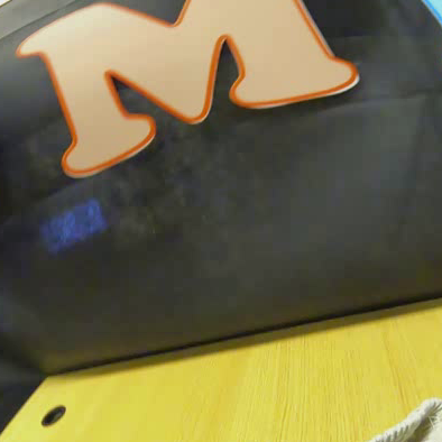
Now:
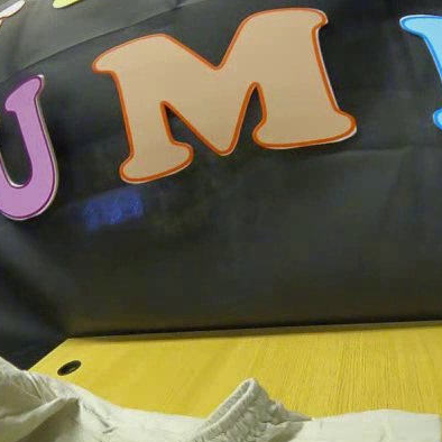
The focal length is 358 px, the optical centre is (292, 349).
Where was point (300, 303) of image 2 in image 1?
[321, 296]
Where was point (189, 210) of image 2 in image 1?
[163, 196]
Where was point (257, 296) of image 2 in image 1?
[266, 295]
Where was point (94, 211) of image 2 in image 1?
[41, 222]
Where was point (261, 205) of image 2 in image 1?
[257, 176]
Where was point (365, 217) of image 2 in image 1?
[386, 176]
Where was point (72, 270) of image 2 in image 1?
[28, 300]
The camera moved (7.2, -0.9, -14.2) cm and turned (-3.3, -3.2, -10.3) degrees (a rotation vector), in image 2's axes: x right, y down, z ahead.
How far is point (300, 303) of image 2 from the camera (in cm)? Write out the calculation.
Same point in image 1: (321, 296)
Lens distortion: too large to triangulate
Depth by eye ≈ 63.1 cm
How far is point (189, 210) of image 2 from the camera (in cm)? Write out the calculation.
Same point in image 1: (163, 196)
Lens distortion: too large to triangulate
Depth by eye ≈ 54.0 cm
